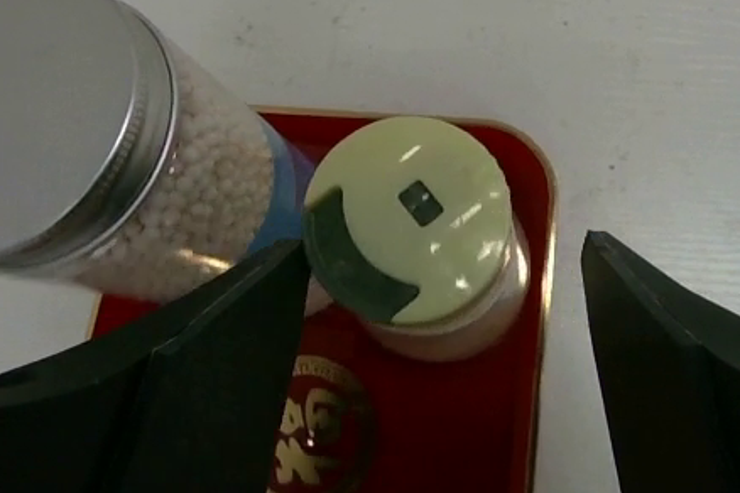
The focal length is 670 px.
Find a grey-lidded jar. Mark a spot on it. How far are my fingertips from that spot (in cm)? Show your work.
Where the fingertips would meet: at (443, 251), depth ≈ 14.9 cm
Grey-lidded jar: at (88, 157), depth ≈ 11.4 cm
Ahead = object depth − fingertip depth = 11.4 − 14.9 = -3.5 cm
Right of the fingertips ≈ -6.0 cm
Down from the fingertips ≈ -2.0 cm
Total distance = √(ahead² + right² + down²) = √((-3.5)² + (-6.0)² + (-2.0)²) = 7.2 cm
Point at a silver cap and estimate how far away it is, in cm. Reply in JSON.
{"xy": [48, 83], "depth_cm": 11.9}
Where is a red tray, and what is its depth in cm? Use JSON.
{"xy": [416, 471], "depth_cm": 23.1}
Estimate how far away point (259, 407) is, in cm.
11.5
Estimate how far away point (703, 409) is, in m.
0.073
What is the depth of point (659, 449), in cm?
9.0
